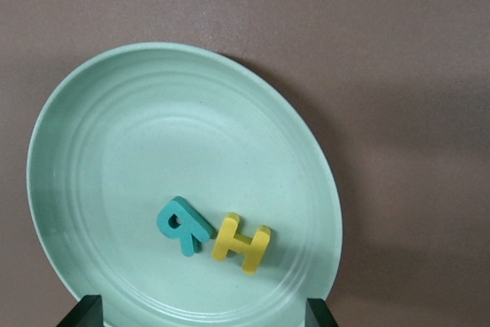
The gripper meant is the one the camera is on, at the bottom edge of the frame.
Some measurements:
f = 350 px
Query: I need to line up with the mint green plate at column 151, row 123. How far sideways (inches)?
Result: 1.4 in left
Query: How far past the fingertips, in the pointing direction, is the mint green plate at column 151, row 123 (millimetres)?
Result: about 54 mm
